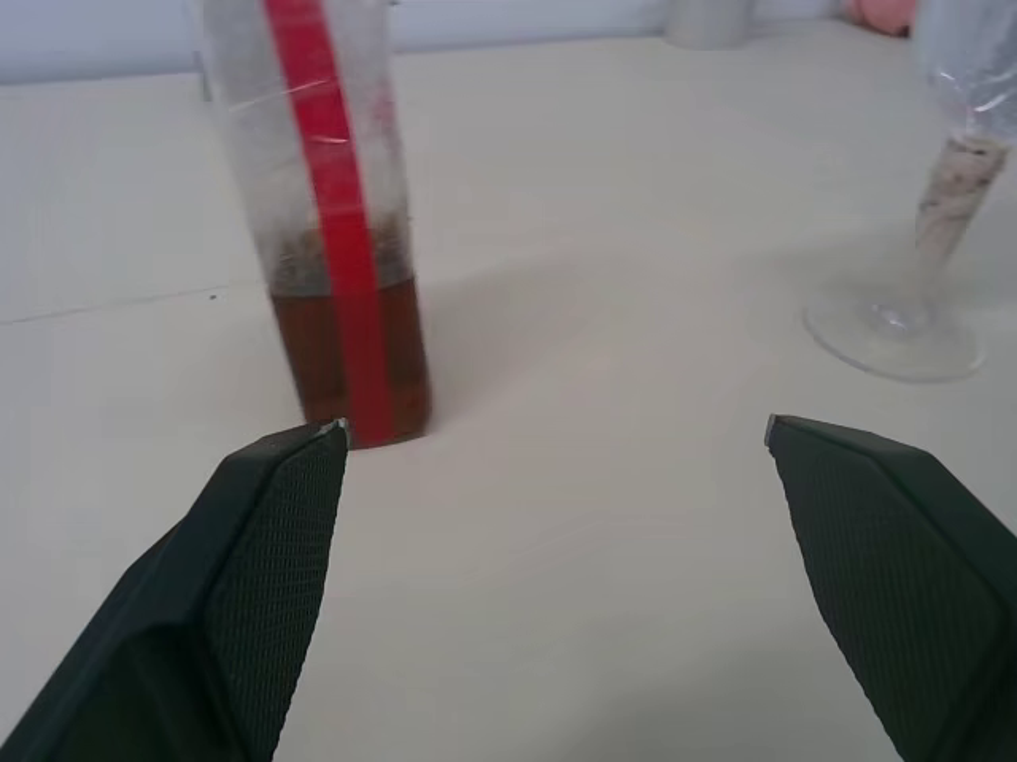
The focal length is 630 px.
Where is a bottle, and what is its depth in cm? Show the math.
Location: (326, 238)
Opposite edges: (251, 227), (408, 208)
Size in the image = √((408 - 251)² + (227 - 208)²) = 158 px
Physical size ≈ 4.2 cm
Depth = focal length · physical size / size in the image = 630 · 4.2 / 158 = 16.7 cm
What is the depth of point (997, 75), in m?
0.19
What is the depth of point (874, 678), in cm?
7.4
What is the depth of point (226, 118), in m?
0.15
